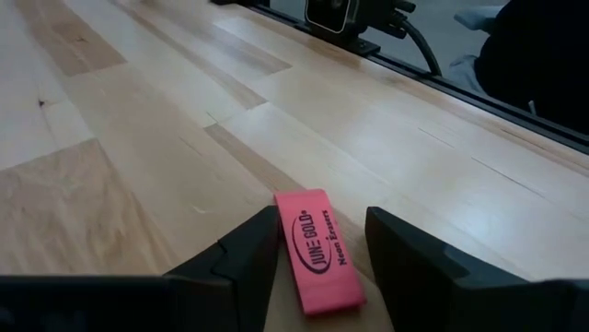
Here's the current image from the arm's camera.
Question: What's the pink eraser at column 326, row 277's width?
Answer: 1.9 cm

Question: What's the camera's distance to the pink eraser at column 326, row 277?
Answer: 9.3 cm

